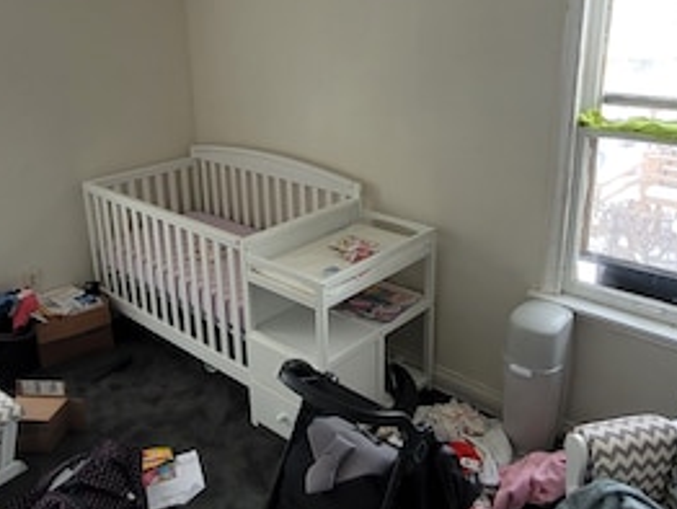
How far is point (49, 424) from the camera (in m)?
2.600
